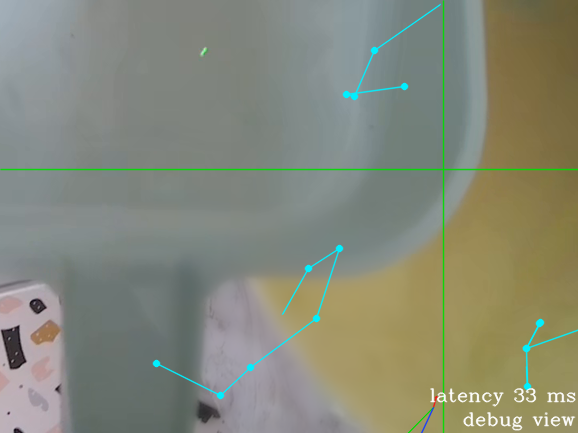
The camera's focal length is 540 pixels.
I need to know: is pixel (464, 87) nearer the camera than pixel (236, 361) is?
yep
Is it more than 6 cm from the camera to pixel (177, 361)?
yep
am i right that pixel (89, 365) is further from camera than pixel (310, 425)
nope
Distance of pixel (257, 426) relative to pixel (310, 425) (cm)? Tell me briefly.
My estimate is 7.7 cm.
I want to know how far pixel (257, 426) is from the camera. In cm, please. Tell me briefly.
About 59.4 cm.
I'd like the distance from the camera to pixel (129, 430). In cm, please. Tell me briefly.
Somewhere near 7.8 cm.
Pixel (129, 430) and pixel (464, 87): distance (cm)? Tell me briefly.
Just about 7.5 cm.
